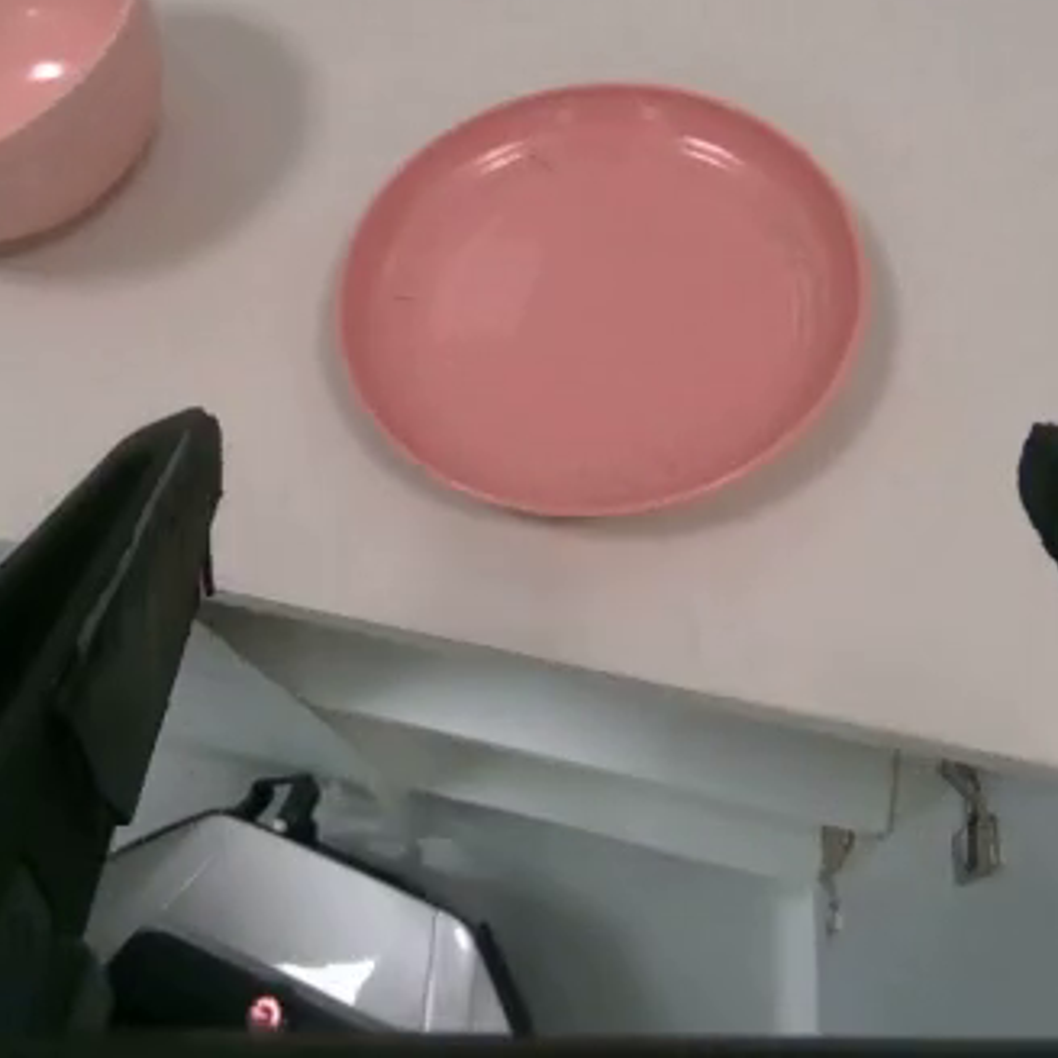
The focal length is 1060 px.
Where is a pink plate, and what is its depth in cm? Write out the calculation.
Pixel: (601, 288)
Opposite edges: (340, 301), (866, 301)
Size in the image = 866 - 340 = 526 px
Actual size ≈ 17.0 cm
Distance from the camera = focal length × actual size / size in the image = 1060 × 17.0 / 526 = 34.3 cm
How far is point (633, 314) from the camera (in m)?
0.359
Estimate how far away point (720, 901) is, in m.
0.950
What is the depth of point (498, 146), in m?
0.389
